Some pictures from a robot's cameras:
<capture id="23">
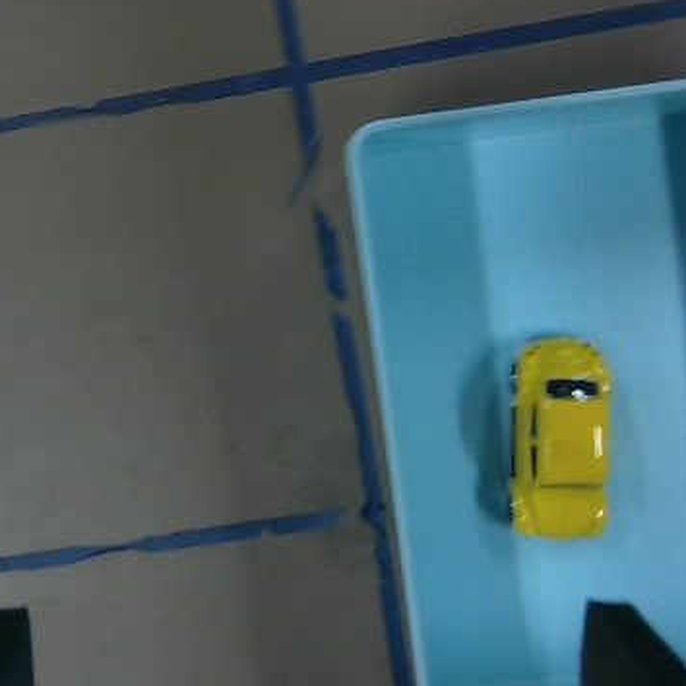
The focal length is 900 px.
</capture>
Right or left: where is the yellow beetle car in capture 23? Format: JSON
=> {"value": "right"}
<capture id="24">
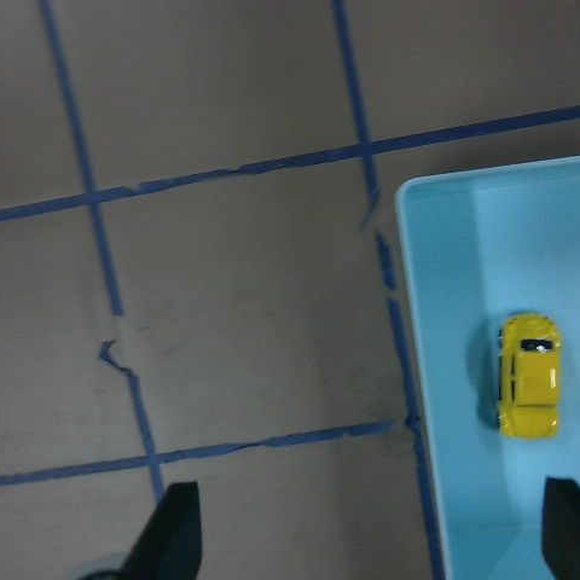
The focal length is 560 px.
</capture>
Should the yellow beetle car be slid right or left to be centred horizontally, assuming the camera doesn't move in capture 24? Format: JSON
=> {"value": "left"}
